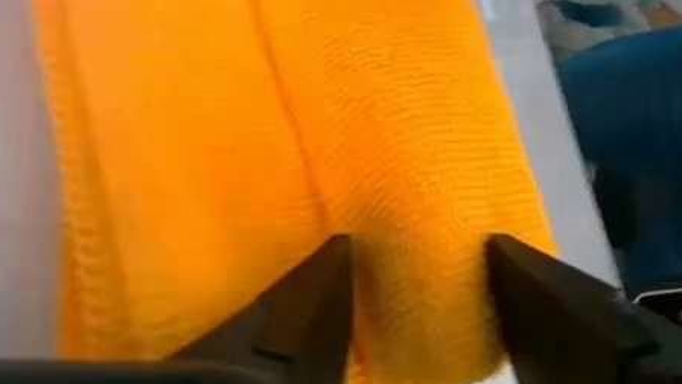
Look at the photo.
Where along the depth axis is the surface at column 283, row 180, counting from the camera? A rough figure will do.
Seen from the camera, the surface at column 283, row 180 lies at a depth of 11 centimetres.
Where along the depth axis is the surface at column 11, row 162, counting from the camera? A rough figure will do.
Seen from the camera, the surface at column 11, row 162 lies at a depth of 9 centimetres.
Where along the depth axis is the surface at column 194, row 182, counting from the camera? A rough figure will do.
Seen from the camera, the surface at column 194, row 182 lies at a depth of 10 centimetres.
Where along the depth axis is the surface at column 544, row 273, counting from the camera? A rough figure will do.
Seen from the camera, the surface at column 544, row 273 lies at a depth of 8 centimetres.
